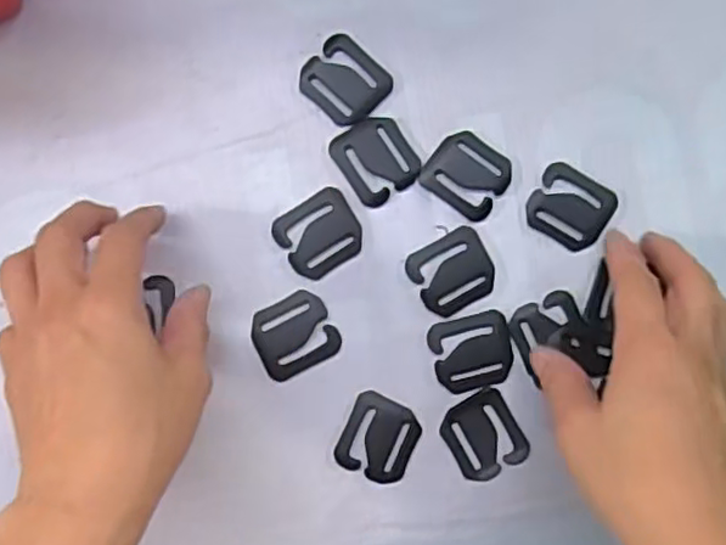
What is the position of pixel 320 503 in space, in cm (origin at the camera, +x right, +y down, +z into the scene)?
(-2.1, 11.1, 36.9)

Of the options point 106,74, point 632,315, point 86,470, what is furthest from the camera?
point 106,74

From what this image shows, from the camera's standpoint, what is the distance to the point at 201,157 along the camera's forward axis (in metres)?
0.369

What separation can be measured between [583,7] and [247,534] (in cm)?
30.5

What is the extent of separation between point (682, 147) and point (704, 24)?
0.062 metres

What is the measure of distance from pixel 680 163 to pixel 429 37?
13.7 cm

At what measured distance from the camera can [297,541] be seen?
367 millimetres

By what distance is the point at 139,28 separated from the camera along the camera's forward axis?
0.363 meters

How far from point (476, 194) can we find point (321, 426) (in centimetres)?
13.6

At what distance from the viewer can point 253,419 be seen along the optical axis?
1.213 ft

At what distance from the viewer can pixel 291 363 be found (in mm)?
370

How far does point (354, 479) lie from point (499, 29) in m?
0.231

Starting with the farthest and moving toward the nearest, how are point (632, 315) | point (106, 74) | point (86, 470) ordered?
point (106, 74)
point (632, 315)
point (86, 470)

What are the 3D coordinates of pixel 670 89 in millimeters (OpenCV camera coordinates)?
(151, -90, 376)

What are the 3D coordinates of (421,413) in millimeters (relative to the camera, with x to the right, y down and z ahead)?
(28, 68, 370)

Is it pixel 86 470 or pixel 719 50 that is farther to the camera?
pixel 719 50

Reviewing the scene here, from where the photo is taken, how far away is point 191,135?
1.208ft

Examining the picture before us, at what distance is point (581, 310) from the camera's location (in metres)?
0.372

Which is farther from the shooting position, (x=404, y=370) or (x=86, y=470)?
(x=404, y=370)

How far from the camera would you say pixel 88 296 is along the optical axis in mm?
285

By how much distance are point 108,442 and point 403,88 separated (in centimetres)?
21.3

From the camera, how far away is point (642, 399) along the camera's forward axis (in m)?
0.283

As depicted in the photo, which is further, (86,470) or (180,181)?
(180,181)
